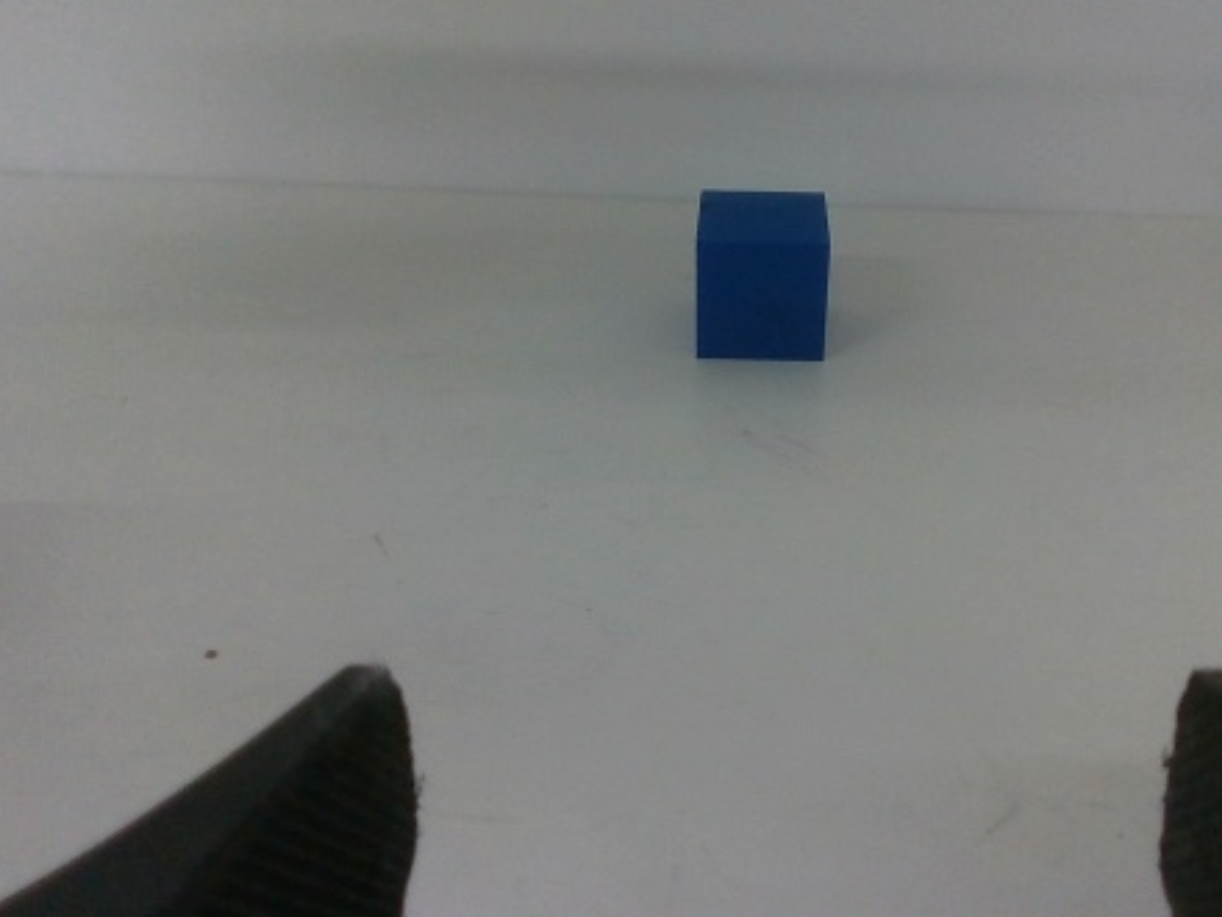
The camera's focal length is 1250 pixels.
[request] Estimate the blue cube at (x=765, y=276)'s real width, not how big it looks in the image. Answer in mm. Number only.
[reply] 50
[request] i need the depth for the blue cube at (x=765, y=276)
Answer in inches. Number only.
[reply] 18.6
